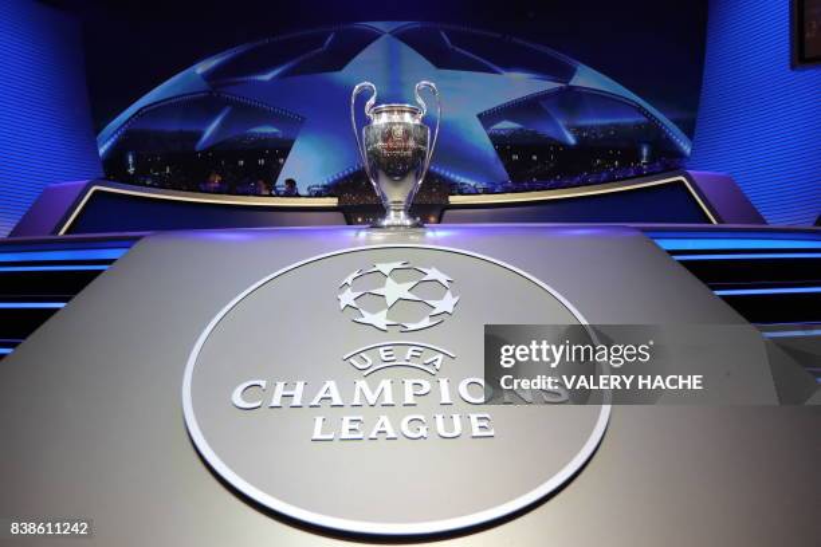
Based on this photo, what's the distance between the silver trophy at (396, 150) and the circular logo plaque at (380, 394) in metres?
=> 1.53 m.
Which sits in front relative to the camera, the silver trophy at (396, 150) or the circular logo plaque?
=> The circular logo plaque.
How long is the silver trophy at (396, 150), measured along its longest visible side in metres?
=> 0.71 m.
Roughly how long would you say the circular logo plaque is in metres?
=> 1.44 m.
